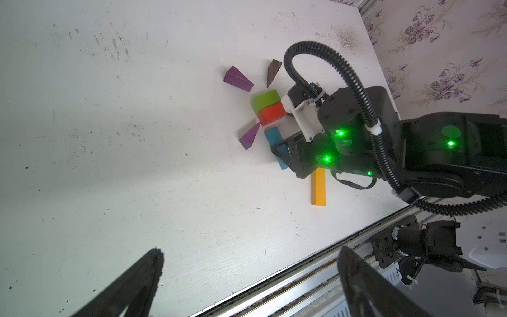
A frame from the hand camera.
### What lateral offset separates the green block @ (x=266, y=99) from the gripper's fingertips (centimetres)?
right: 3.6cm

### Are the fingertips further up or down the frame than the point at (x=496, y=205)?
down

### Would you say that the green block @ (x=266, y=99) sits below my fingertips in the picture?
no

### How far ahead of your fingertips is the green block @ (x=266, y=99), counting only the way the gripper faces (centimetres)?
34.2cm

